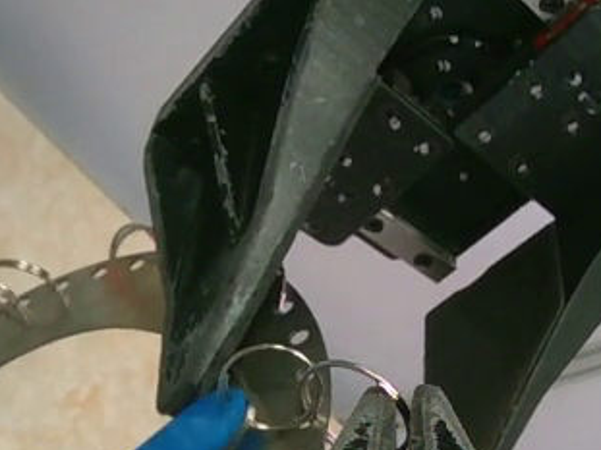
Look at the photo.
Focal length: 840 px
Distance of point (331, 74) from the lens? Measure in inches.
Point (331, 74) sits about 6.6 in away.
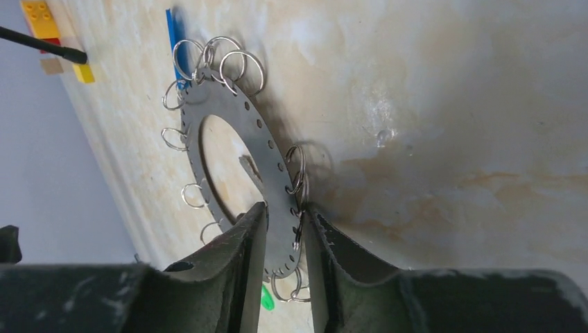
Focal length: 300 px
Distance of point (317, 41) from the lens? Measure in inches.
Point (317, 41) sits about 4.4 in away.
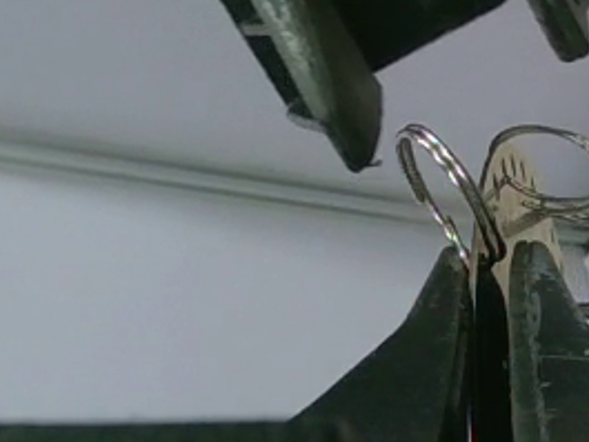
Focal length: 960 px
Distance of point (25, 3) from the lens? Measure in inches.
Point (25, 3) sits about 36.2 in away.
